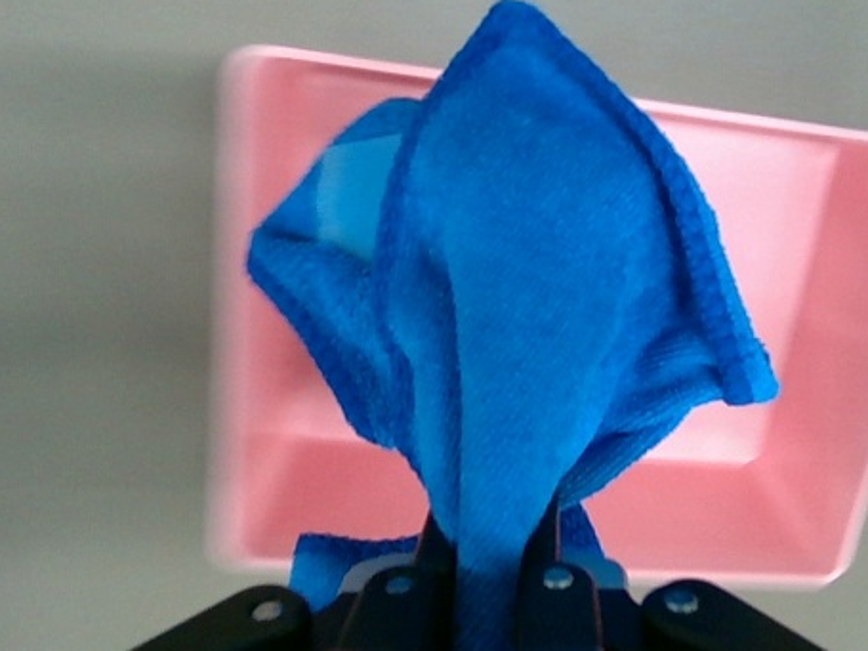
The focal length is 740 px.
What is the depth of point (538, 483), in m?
0.15
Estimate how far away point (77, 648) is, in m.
0.46
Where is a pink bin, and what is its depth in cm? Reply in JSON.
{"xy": [834, 216], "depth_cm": 42.5}
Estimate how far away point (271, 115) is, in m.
0.33
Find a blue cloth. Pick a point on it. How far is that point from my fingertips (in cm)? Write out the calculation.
Where the fingertips would meet: at (495, 522), depth ≈ 16.4 cm
Blue cloth: at (495, 268), depth ≈ 15.8 cm
Ahead = object depth - fingertip depth = 15.8 - 16.4 = -0.6 cm
Right of the fingertips ≈ 0.0 cm
Down from the fingertips ≈ -5.7 cm
Straight-line distance = √(ahead² + right² + down²) = √((-0.6)² + 0.0² + (-5.7)²) = 5.7 cm
